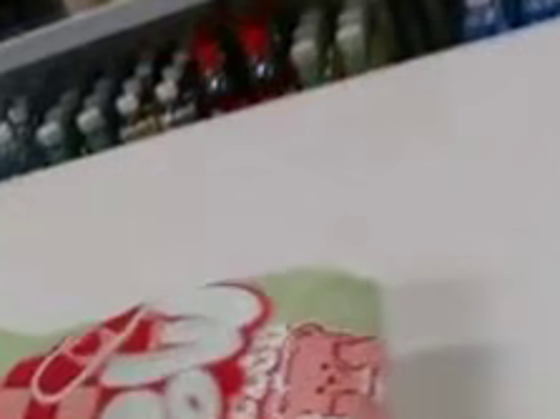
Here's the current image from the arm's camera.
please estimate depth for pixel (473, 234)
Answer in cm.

31.3 cm.

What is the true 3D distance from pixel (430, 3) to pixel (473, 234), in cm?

80.6 cm.

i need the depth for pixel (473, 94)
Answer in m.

0.402 m.

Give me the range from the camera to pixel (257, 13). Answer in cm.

133.1 cm.

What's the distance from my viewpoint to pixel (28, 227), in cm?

46.6 cm.

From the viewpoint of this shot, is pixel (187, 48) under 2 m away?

Yes.

